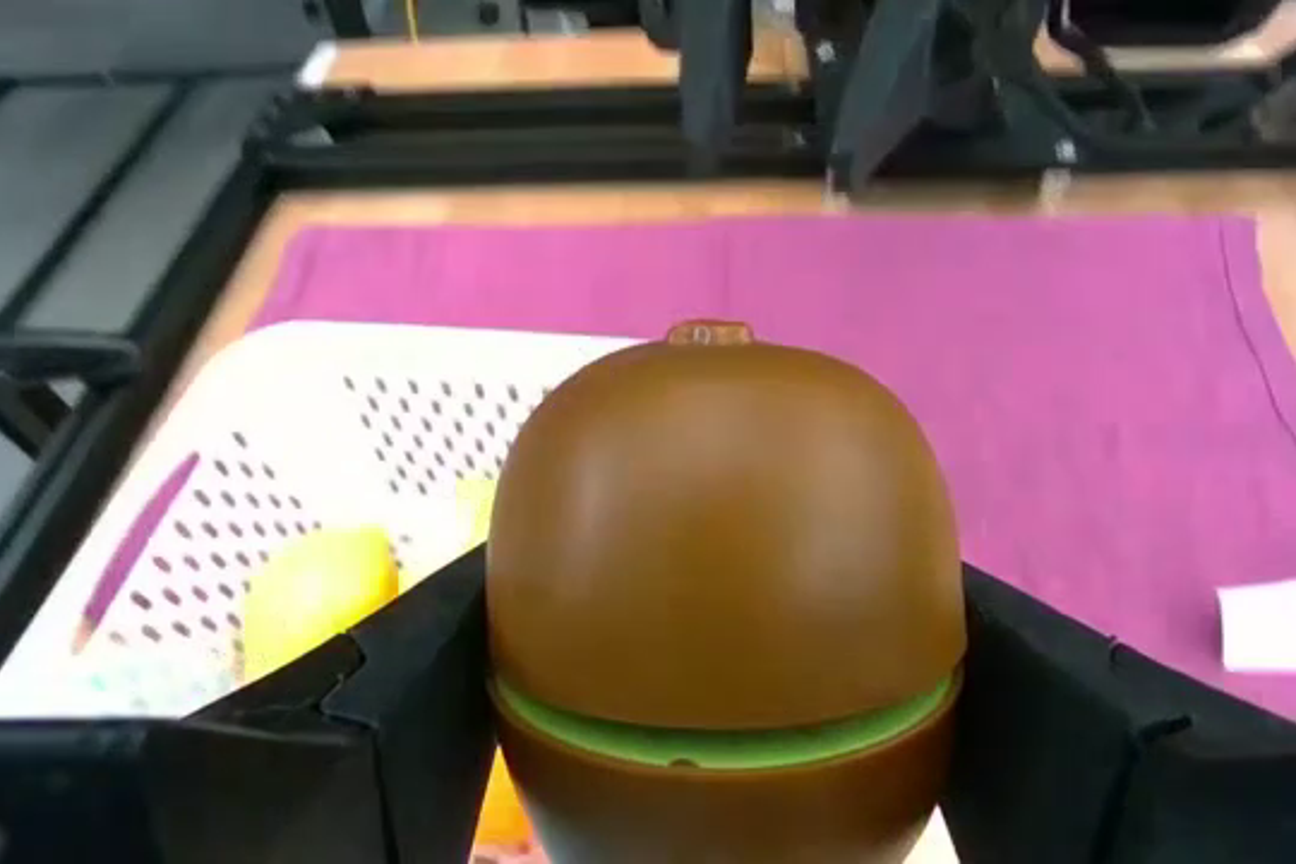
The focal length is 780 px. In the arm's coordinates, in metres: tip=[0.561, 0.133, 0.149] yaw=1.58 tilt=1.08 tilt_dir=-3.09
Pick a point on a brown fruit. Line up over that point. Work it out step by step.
Brown fruit: pixel (716, 541)
Going straight down, the gripper lands at: (707, 575)
Error right in the image ≈ 0.000 m
Error up in the image ≈ -0.019 m, ignoring height (the point only appears above the landing spot because of the viewpoint)
Image right, in the arm's axes = (cos(yaw), sin(yaw)) = (cos(1.58), sin(1.58)) = (-0.009, 1.000)
Image up, in the arm's axes = (-sin(yaw), cos(yaw)) = (-1.000, -0.009)
Move = error right * image right + error up * image up = 0.000 * (-0.009, 1.000) + (-0.019) * (-1.000, -0.009) = (0.019, 0.000) m
Target = tip + move = (0.561, 0.133) + (0.019, 0.000) = (0.580, 0.133) m
Distance to move = sqrt(0.019^2 + 0.000^2) = 0.019 m
Lined up already (within 0.02 m)? 0.019 < 0.02, so yes
